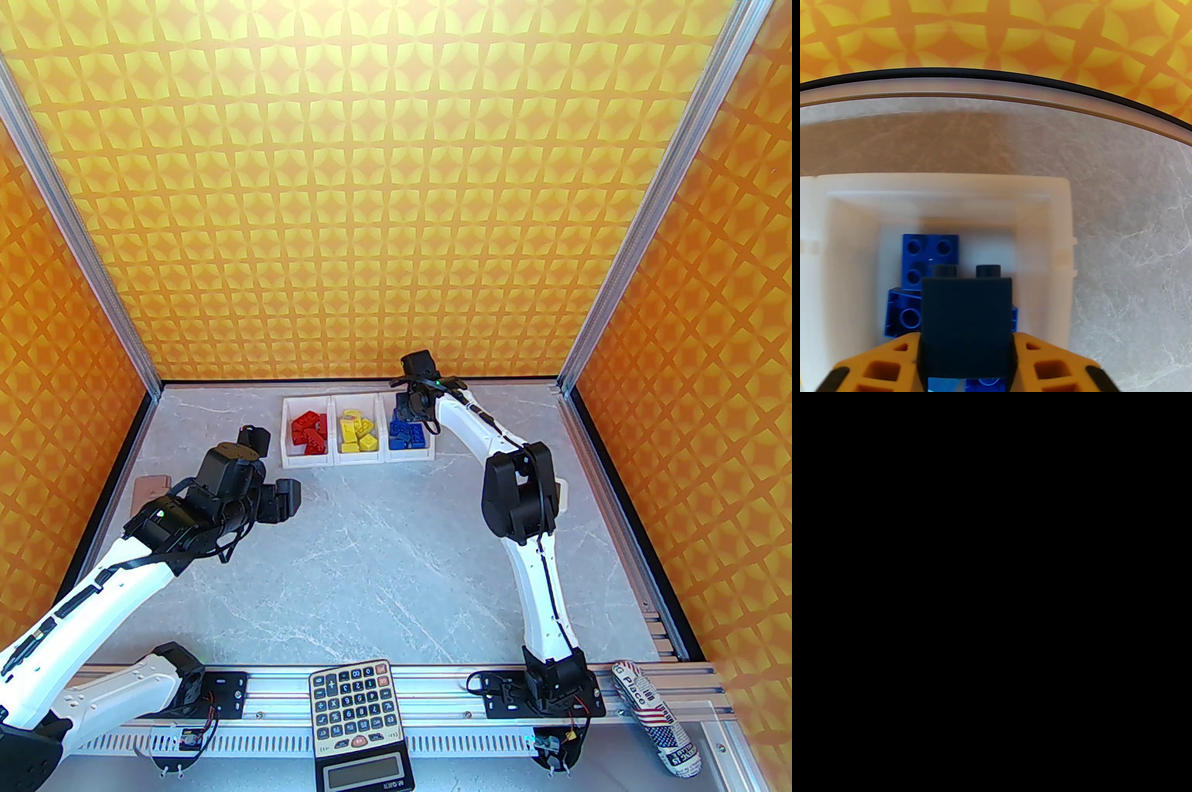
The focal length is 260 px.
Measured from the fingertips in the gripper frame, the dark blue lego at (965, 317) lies 0.0 cm left, 1.4 cm up and 0.1 cm back.
